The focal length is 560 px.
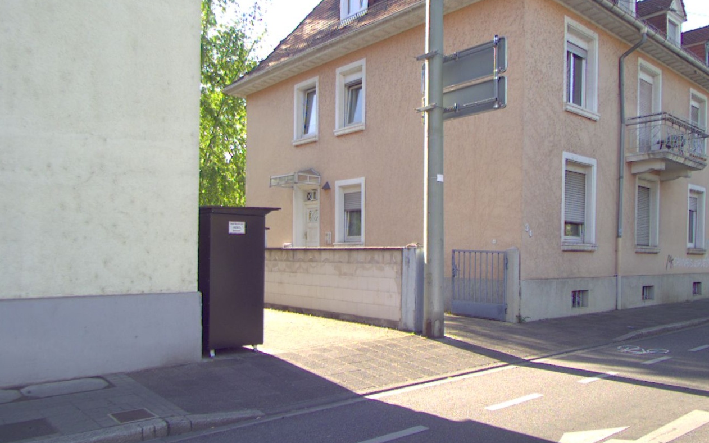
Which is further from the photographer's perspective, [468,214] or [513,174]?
[468,214]

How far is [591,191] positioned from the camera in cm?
1456

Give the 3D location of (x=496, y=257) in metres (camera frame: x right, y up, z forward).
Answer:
(3.23, -0.80, 12.75)

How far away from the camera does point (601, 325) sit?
459 inches

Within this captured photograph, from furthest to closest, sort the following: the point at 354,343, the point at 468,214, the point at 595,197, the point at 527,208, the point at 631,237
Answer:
the point at 631,237
the point at 595,197
the point at 468,214
the point at 527,208
the point at 354,343

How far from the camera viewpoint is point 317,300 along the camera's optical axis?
1202 cm

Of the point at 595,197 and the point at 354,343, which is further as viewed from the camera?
the point at 595,197

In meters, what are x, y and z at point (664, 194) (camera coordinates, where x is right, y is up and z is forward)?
(9.47, 0.78, 17.44)

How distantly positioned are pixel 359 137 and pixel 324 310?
243 inches

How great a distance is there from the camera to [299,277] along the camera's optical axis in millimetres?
12508

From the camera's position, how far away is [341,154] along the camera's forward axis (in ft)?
55.3

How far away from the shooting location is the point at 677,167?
1713 cm

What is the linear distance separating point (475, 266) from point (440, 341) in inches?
172

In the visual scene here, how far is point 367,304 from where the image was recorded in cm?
1082

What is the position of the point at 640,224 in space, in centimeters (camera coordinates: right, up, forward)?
(839, -10, 1667)

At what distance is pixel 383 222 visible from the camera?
15.5 m

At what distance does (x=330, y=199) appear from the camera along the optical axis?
17.2 metres

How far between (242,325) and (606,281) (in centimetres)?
1079

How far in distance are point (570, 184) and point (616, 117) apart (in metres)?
2.75

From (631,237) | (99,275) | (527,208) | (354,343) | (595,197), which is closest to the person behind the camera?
(99,275)

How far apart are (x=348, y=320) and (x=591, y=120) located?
8.23m

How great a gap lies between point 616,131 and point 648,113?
1.02 meters

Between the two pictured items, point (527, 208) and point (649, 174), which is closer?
point (527, 208)
